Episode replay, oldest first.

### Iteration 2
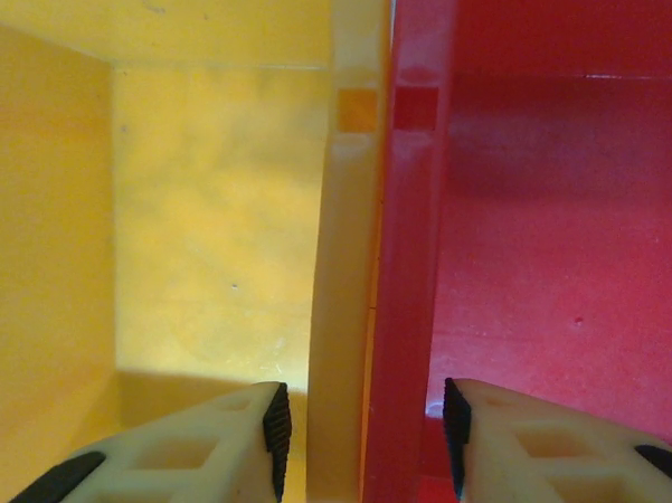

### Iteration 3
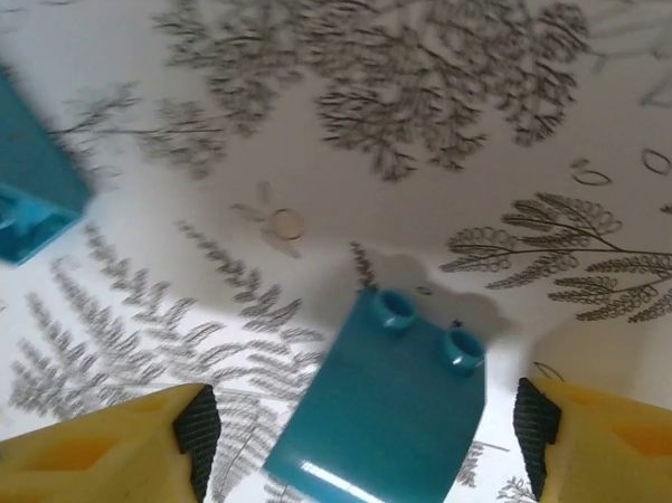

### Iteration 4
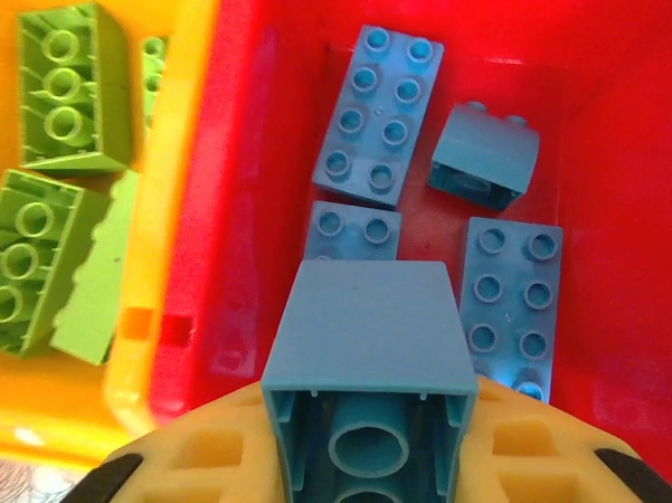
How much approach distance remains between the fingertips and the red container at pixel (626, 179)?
About 4.7 centimetres

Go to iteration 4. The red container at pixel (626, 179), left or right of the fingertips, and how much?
Right by 7.4 centimetres

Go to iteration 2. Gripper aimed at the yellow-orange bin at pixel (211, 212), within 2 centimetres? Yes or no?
No

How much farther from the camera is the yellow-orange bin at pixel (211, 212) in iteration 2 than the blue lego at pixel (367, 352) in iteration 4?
9.0 centimetres

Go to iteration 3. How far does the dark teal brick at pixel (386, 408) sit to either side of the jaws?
Right by 0.3 centimetres

